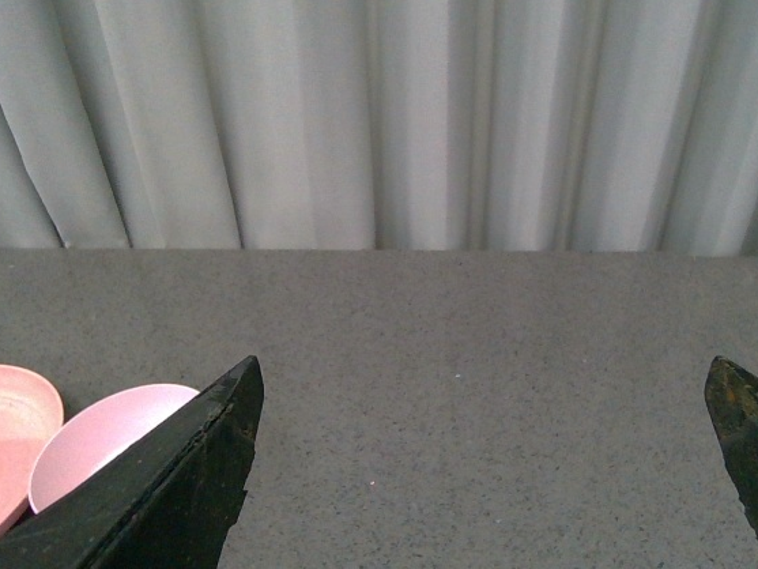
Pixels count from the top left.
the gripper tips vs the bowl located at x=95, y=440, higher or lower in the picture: Higher
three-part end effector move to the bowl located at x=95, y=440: Left 25.7 cm, then down 25.4 cm, then forward 19.8 cm
